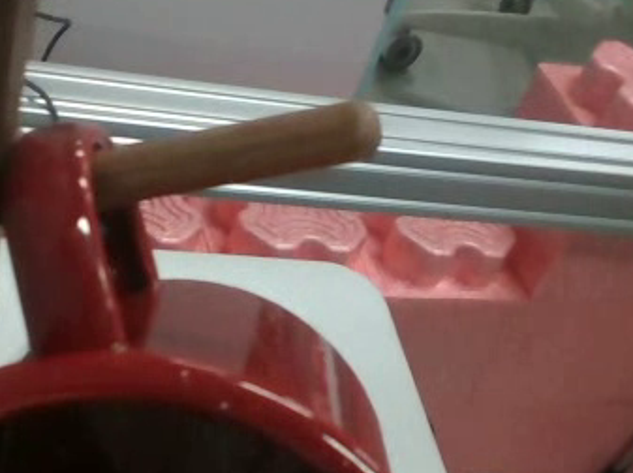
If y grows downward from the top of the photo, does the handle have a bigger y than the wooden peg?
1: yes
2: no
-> 1
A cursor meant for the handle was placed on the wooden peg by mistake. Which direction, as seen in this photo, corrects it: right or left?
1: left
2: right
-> 1
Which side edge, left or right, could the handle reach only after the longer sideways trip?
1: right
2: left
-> 1
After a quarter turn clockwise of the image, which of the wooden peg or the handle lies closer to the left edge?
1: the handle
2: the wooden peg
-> 1
